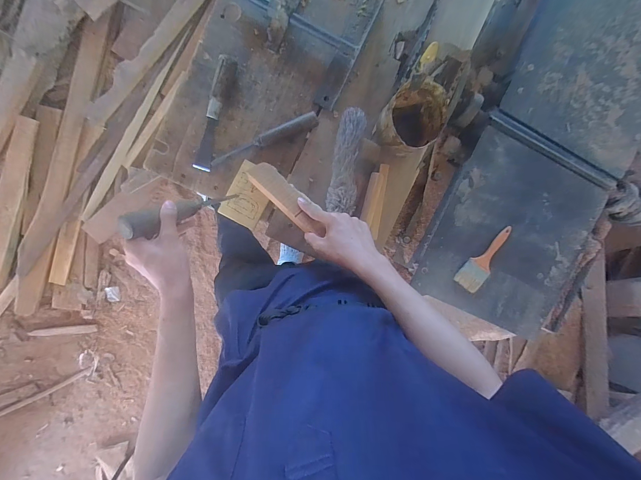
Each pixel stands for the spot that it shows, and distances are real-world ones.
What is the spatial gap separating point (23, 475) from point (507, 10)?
9.358 ft

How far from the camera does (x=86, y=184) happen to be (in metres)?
1.340

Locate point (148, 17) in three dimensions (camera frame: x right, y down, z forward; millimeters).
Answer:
(-769, -999, 1299)

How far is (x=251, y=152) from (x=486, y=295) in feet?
2.234

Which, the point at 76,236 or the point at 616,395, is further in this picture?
the point at 76,236

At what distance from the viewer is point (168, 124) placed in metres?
0.607

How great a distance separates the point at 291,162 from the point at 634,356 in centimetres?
146.8

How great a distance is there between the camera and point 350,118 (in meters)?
0.592

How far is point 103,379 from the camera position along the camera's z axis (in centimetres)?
150.7

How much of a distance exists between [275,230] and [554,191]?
0.711m

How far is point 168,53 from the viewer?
1.313 metres

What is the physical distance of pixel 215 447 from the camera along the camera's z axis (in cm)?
26.7

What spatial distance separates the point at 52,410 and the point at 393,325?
6.592 feet

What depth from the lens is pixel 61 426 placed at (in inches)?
60.27

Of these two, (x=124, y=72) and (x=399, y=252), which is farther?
(x=124, y=72)

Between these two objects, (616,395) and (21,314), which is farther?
(21,314)

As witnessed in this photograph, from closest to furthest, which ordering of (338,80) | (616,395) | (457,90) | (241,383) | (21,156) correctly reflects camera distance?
1. (241,383)
2. (338,80)
3. (457,90)
4. (616,395)
5. (21,156)

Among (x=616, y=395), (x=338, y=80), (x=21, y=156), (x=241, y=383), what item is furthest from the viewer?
(x=21, y=156)

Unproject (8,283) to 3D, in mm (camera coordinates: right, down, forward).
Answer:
(-1466, 204, 1364)

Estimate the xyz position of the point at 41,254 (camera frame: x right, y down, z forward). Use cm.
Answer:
(-129.9, 6.6, 134.8)

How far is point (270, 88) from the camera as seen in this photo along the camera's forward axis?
0.618 metres

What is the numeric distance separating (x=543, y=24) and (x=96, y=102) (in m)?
1.639

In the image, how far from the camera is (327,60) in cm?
62.3
